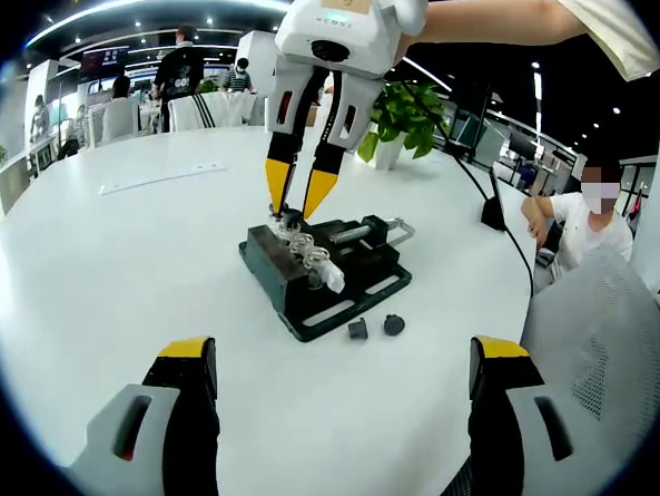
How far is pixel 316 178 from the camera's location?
0.180 m

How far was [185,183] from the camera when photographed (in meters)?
0.377

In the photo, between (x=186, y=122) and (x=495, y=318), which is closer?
(x=495, y=318)

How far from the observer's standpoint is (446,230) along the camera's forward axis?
1.321 feet

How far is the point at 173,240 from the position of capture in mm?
243

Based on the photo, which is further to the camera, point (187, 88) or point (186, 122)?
point (187, 88)

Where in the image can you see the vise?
[308, 300]

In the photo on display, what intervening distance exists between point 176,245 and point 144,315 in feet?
0.347

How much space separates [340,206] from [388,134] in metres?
0.333

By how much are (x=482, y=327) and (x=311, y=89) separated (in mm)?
290

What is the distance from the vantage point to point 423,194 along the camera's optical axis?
55.3cm

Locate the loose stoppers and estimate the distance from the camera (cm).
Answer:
(356, 328), 18.4 cm

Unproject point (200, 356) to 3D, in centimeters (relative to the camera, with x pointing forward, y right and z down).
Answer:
(8.4, -5.7, 4.8)

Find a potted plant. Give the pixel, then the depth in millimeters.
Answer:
(409,116), 528 millimeters

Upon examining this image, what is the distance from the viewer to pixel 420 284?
0.855 feet

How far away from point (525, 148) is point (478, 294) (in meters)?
4.390

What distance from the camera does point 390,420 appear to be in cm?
12.8

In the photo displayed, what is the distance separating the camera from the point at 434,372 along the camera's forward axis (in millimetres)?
165

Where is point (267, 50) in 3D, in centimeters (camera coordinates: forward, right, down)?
(347.6, -134.7, -405.0)

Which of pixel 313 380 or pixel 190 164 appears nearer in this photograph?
pixel 313 380
